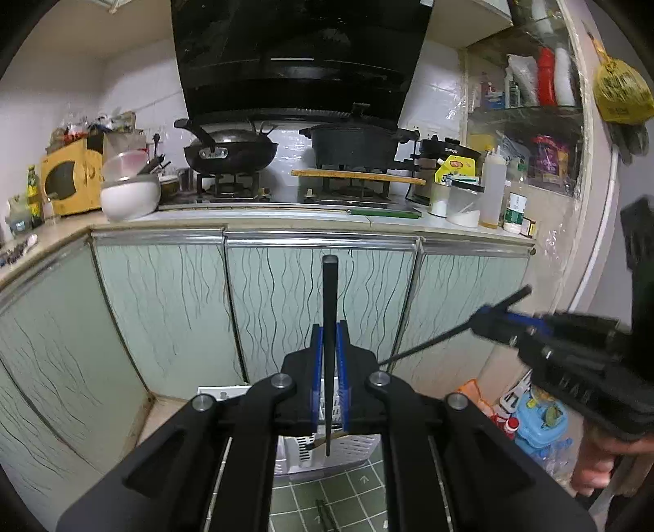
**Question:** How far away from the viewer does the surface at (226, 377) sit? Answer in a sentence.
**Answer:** The depth of the surface at (226, 377) is 711 millimetres.

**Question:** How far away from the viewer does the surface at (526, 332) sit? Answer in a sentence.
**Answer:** The depth of the surface at (526, 332) is 109 millimetres.

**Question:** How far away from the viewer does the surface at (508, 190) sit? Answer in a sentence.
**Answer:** The depth of the surface at (508, 190) is 615 millimetres.

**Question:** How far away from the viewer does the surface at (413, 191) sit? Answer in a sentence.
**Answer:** The depth of the surface at (413, 191) is 968 millimetres.

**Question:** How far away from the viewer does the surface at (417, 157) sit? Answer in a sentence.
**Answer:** The depth of the surface at (417, 157) is 883 millimetres.

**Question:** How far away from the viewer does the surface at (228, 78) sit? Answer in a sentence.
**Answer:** The depth of the surface at (228, 78) is 690 millimetres.

